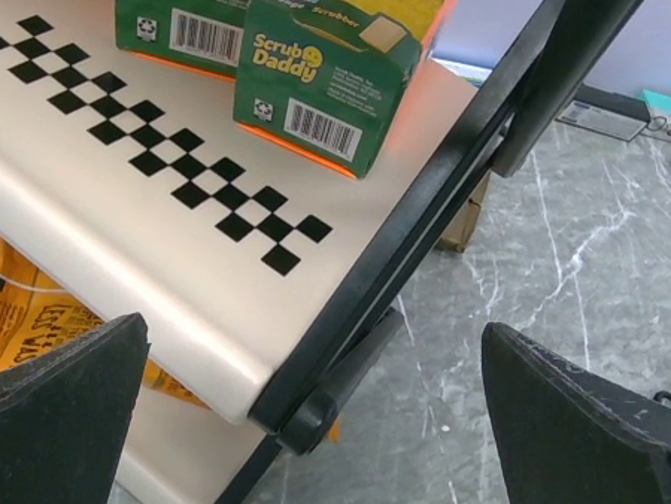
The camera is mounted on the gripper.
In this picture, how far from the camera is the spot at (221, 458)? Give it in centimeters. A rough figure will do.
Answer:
38
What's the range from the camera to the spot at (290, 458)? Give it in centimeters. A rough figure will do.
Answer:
42
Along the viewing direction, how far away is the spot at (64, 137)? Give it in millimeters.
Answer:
247
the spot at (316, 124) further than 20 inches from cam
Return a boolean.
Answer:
false
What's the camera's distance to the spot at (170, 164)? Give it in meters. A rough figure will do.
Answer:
0.26
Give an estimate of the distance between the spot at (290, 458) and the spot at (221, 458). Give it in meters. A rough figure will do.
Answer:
0.06
